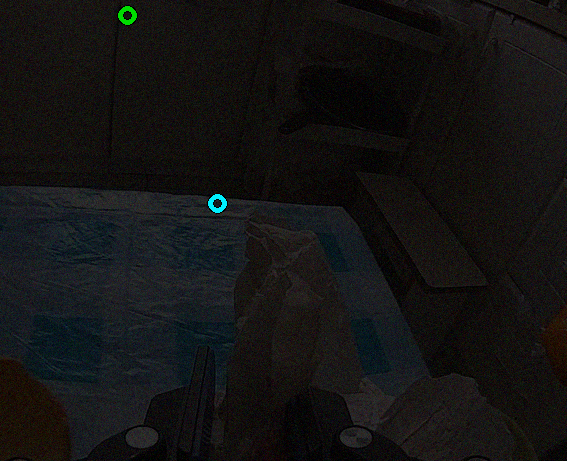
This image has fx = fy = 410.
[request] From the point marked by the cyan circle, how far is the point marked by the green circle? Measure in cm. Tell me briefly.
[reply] About 69.7 centimetres.
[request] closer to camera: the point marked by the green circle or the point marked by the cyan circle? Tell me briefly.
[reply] Closer: the point marked by the cyan circle
